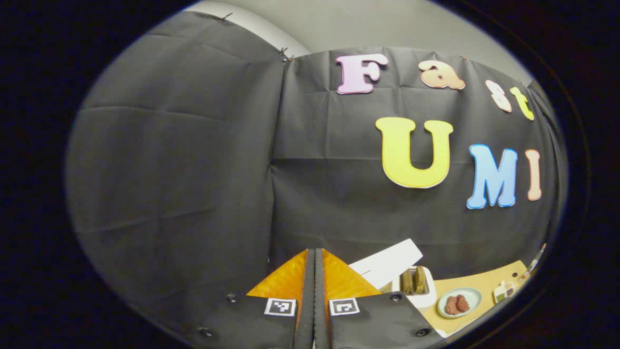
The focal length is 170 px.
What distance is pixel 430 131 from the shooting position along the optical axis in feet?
1.838

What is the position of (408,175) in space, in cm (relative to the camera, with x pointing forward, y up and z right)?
(59.9, -0.1, 40.0)

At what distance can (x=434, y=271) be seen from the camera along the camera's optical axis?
0.484 meters

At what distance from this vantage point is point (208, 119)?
55.2 centimetres

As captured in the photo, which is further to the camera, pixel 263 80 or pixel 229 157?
pixel 263 80

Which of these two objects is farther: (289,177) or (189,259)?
(289,177)

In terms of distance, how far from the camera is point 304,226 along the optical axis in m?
0.788

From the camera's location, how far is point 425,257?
1.719ft

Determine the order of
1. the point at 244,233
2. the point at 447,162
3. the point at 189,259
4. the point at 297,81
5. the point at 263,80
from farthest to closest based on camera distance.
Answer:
the point at 297,81
the point at 263,80
the point at 244,233
the point at 447,162
the point at 189,259

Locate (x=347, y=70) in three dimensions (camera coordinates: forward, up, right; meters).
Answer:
(0.765, 0.666, 0.209)

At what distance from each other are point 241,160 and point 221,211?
0.275 metres

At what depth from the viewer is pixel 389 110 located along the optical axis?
0.656m

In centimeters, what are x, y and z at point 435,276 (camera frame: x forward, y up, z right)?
(47.6, -53.4, 58.3)

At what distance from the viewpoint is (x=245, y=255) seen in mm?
701

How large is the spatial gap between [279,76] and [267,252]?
125.1 cm

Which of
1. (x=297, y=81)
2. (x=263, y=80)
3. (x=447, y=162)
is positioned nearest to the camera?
(x=447, y=162)

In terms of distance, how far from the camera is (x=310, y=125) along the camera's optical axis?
2.735ft

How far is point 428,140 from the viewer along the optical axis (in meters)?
0.565

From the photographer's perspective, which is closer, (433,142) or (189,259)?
(189,259)

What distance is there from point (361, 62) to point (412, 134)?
1.855ft

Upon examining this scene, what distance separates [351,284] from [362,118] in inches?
30.22

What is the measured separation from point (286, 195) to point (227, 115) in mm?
529

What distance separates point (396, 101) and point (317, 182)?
1.905 feet
